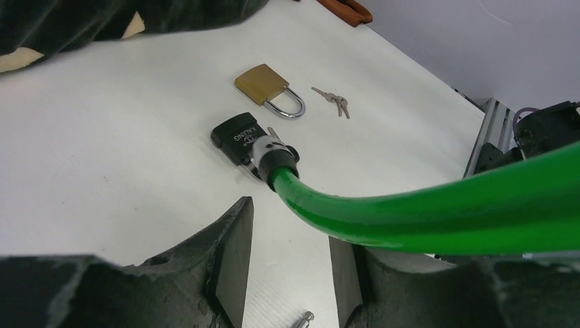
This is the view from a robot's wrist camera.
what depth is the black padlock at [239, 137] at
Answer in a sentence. From where the picture was taken, the black padlock at [239, 137] is about 336 mm away.
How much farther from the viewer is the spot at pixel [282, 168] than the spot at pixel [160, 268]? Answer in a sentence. The spot at pixel [282, 168] is farther from the camera than the spot at pixel [160, 268] by 68 mm.
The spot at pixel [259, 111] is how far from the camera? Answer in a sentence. Along the camera's viewing axis, the spot at pixel [259, 111] is 405 mm out.
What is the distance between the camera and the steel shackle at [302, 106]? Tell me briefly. The steel shackle at [302, 106] sits 429 mm from the camera.
